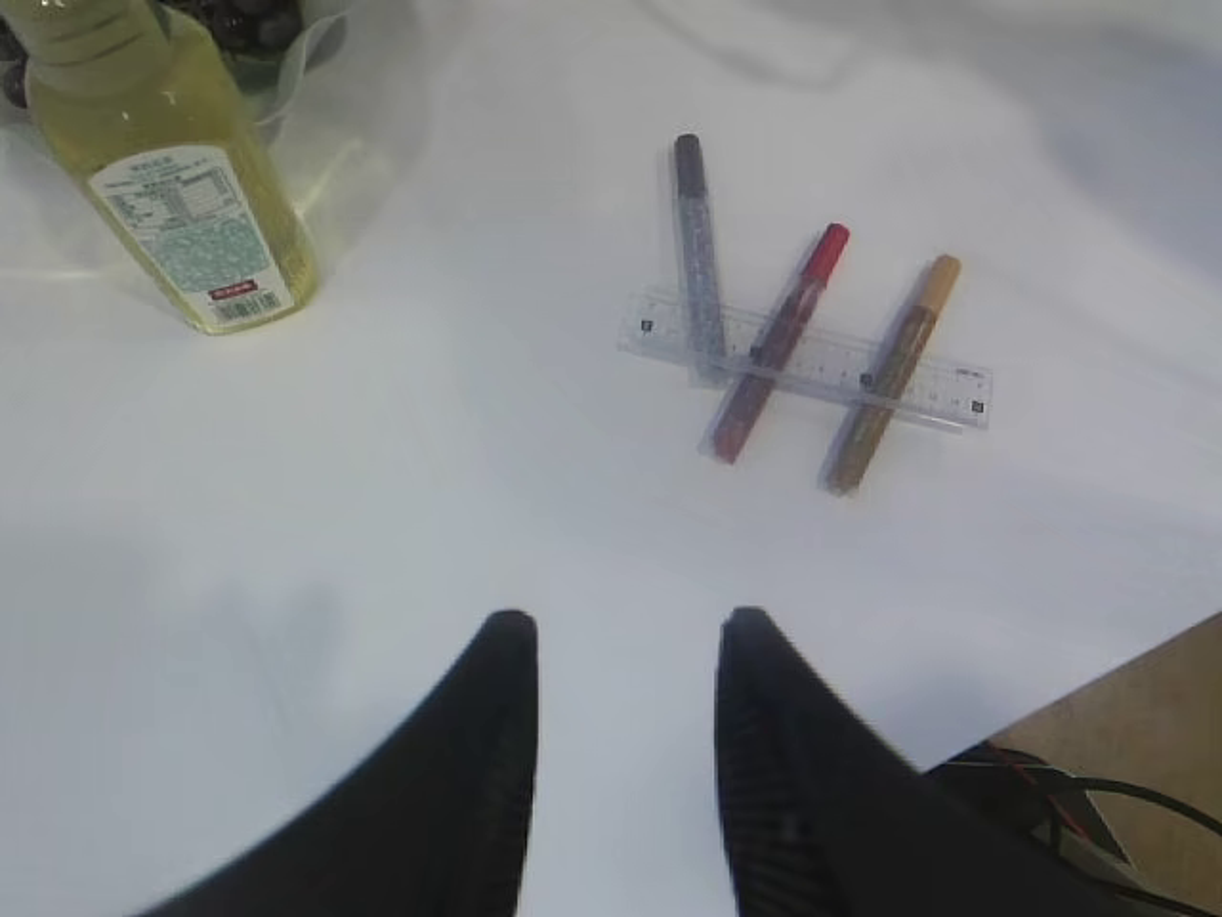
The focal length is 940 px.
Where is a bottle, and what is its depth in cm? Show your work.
Pixel: (138, 109)
Edges: (81, 188), (244, 107)
Size in the image = sqrt((244 - 81)^2 + (188 - 107)^2) = 182 px
Real size: about 5.9 cm
Depth = focal length * real size / size in the image = 940 * 5.9 / 182 = 30.5 cm
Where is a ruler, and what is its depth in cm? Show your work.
Pixel: (948, 392)
Edges: (800, 394), (815, 331)
Size in the image = sqrt((815 - 800)^2 + (394 - 331)^2) = 65 px
Real size: about 3.1 cm
Depth = focal length * real size / size in the image = 940 * 3.1 / 65 = 44.8 cm
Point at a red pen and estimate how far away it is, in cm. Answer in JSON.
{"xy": [770, 354], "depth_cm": 42.5}
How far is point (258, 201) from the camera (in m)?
0.36
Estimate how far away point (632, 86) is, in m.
0.48
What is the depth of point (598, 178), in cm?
46.4
